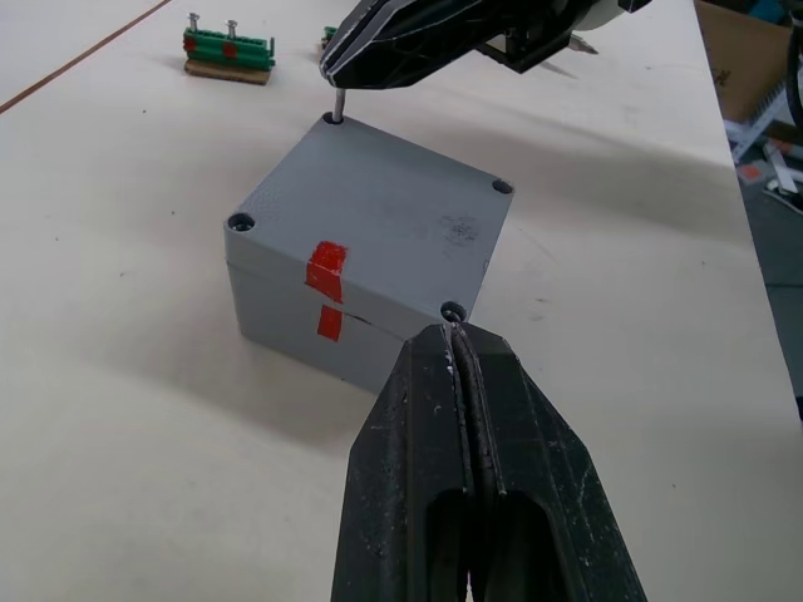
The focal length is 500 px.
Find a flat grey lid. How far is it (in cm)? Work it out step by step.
Pixel: (377, 215)
Opposite edges: (265, 180), (485, 268)
Span in pixels = √((485 − 265)² + (268 − 180)²) = 237 px
Physical span ≈ 7.4 cm
Depth = focal length × physical span ÷ span in pixels = 500 × 7.4 ÷ 237 = 15.6 cm
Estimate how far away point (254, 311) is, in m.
0.166
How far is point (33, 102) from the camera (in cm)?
23.1
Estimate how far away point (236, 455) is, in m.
0.157
